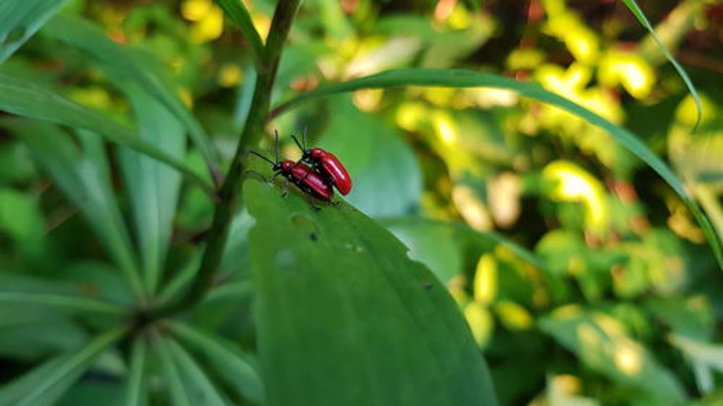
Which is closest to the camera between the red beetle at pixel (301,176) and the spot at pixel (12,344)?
the red beetle at pixel (301,176)
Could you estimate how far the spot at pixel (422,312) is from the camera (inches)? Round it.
3 in
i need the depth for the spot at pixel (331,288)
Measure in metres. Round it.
0.08 m
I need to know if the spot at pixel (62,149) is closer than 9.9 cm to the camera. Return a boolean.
false
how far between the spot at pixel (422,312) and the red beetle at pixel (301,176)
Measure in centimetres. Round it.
3 cm
